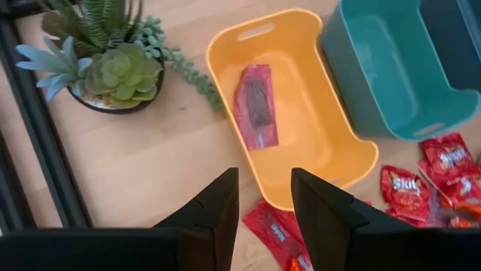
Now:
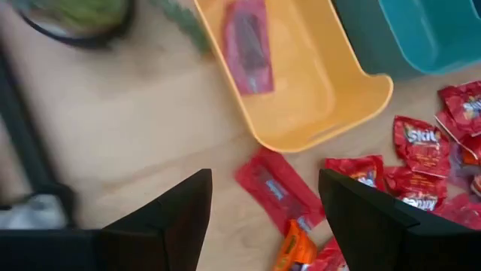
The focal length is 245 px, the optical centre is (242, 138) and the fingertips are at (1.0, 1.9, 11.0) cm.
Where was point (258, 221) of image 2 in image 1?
[263, 259]
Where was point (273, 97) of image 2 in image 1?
[277, 150]
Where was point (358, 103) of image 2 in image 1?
[350, 161]
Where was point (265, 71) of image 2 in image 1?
[270, 127]
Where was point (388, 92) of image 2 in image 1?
[375, 157]
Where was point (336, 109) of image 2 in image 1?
[333, 162]
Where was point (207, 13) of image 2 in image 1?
[219, 77]
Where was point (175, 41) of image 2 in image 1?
[193, 102]
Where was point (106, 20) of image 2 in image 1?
[141, 98]
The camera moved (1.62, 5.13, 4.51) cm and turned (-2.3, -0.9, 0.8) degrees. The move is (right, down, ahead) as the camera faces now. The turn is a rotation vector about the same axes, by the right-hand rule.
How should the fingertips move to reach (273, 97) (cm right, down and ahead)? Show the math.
Same point in image 1: (277, 150)
Lens distortion: small
With the camera's turn undone = (277, 150) rotated by (2.3, 0.9, -0.8) degrees = (281, 140)
Disparity in y = 140 - 97 = 43 px
Pixels from centre = 140 - 138 = 2 px
Depth = (focal length × move down - pixels from centre × move ahead) / disparity = (245 × 5.13 - 2 × 4.51) / 43 = (1256.85 - 9.02) / 43 = 1247.83 / 43 = 29.0 cm
Right of the camera = (x - centre x) × depth / focal length = (273 - 242) × 29.0 / 245 = 3.7 cm
Down from the camera = (y - centre y) × depth / focal length = (97 - 138) × 29.0 / 245 = -4.9 cm
From the fingertips = (right, down, depth) - fingertips = (3.7, -4.9, 29.0) - (1.0, 1.9, 11.0) = (2.7, -6.8, 18.0) cm
Would closing now pinch that exact spot? no
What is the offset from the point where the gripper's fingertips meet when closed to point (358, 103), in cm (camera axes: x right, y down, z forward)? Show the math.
Same point in image 1: (350, 161)
Lens distortion: small
With the camera's turn undone = (350, 161) rotated by (2.3, 0.9, -0.8) degrees = (355, 150)
Disparity in y = 150 - 103 = 47 px
Pixels from centre = 150 - 138 = 12 px
Depth = (focal length × move down - pixels from centre × move ahead) / disparity = (245 × 5.13 - 12 × 4.51) / 47 = (1256.85 - 54.12) / 47 = 1202.73 / 47 = 25.6 cm
Right of the camera = (x - centre x) × depth / focal length = (358 - 242) × 25.6 / 245 = 12.1 cm
Down from the camera = (y - centre y) × depth / focal length = (103 - 138) × 25.6 / 245 = -3.7 cm
From the fingertips = (right, down, depth) - fingertips = (12.1, -3.7, 25.6) - (1.0, 1.9, 11.0) = (11.1, -5.6, 14.6) cm
Would closing now pinch that exact spot? no
